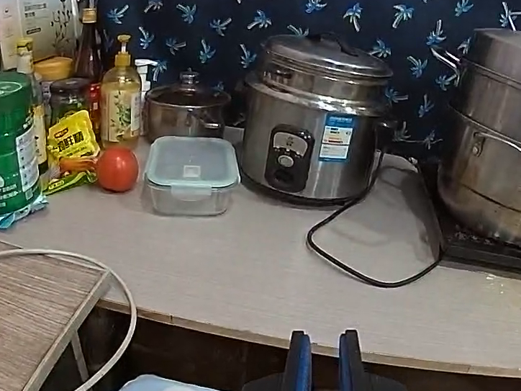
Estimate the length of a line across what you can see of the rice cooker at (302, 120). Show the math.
Real size: about 23.1 cm
Edges: (245, 115), (383, 127)
Size in the image = sqrt((383 - 245)^2 + (127 - 115)^2) = 139 px
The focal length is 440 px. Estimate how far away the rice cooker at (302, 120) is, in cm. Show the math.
Depth = focal length * real size / size in the image = 440 * 23.1 / 139 = 73.1 cm
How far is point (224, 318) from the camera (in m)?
0.492
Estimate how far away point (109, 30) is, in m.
0.882
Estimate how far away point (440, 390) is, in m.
0.639
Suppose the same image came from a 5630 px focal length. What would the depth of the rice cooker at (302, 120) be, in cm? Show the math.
Depth = focal length * real size / size in the image = 5630 * 23.1 / 139 = 935.6 cm
